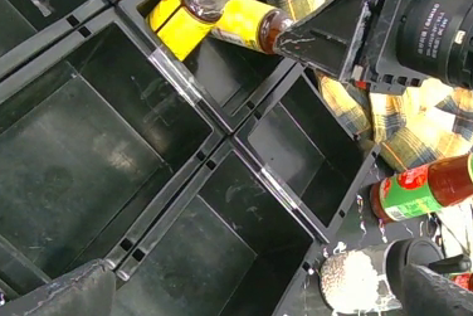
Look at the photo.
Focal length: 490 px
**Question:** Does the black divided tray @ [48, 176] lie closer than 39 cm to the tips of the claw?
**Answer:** Yes.

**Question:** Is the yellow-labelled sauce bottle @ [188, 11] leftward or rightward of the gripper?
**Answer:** Left, as far as I can tell.

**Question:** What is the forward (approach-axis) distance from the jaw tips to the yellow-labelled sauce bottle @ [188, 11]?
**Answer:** It's 0.241 m.

